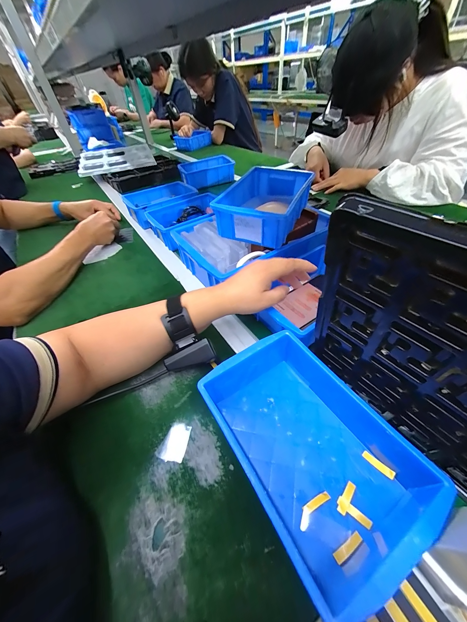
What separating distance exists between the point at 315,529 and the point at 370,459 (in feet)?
0.28

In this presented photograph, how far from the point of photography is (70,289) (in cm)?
48.7

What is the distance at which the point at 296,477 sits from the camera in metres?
0.23

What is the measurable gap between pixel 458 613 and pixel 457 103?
3.073 feet

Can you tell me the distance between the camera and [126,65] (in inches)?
54.14

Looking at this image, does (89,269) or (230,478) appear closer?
(230,478)

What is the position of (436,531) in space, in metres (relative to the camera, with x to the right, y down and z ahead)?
(0.140, 0.153, 0.156)

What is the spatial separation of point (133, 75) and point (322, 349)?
6.891 ft

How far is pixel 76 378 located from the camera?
10.57 inches

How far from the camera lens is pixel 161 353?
315 millimetres

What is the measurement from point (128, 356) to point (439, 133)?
93.7cm

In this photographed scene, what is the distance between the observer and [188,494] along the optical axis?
0.23 m

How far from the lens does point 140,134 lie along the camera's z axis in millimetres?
2230

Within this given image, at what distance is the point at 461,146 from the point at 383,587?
3.028 feet

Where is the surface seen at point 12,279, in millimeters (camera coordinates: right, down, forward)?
(-395, -56, 403)

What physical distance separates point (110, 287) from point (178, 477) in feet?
1.31

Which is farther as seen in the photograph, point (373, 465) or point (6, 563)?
point (373, 465)

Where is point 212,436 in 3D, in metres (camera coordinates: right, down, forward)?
(-0.026, 0.149, 0.269)

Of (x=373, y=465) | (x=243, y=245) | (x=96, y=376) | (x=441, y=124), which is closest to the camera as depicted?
(x=373, y=465)

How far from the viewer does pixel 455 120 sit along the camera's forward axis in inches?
23.00

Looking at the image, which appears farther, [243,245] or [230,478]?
[243,245]

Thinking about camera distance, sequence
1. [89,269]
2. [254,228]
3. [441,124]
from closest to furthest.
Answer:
[254,228] < [89,269] < [441,124]

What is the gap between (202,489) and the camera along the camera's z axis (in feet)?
0.77
